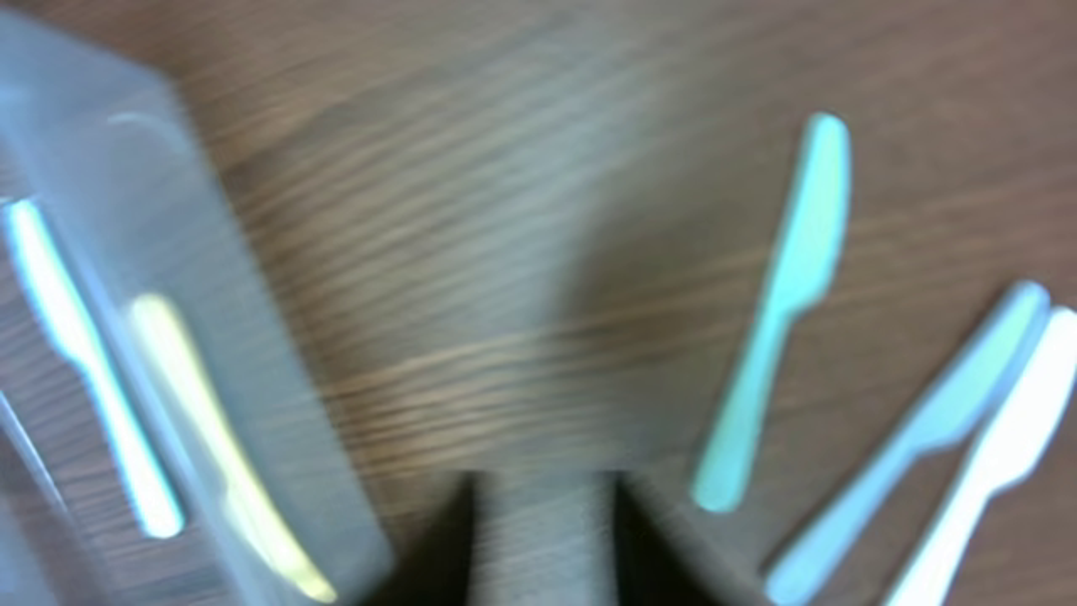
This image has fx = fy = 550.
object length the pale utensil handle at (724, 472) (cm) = 9.7
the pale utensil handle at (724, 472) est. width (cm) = 1.9
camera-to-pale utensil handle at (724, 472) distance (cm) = 24.9
